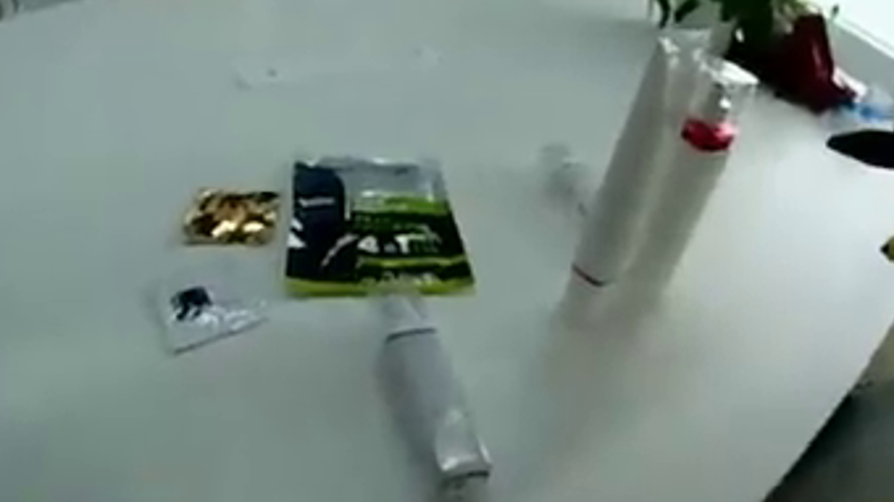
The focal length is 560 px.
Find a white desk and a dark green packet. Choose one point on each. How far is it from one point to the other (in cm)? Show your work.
White desk: at (156, 434), depth ≈ 23.1 cm
Dark green packet: at (377, 227), depth ≈ 38.0 cm
Offset across the image ≈ 14.1 cm
Depth offset = 38.0 − 23.1 = 14.9 cm
Total distance = √(offset across the image² + depth offset²) = √(14.1² + 14.9²) = 20.5 cm
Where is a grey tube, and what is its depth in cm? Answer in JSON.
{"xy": [435, 395], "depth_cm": 25.3}
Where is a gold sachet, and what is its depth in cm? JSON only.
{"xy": [235, 216], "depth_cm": 36.3}
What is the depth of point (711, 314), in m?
0.382
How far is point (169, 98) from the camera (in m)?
0.486
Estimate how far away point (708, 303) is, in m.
0.390
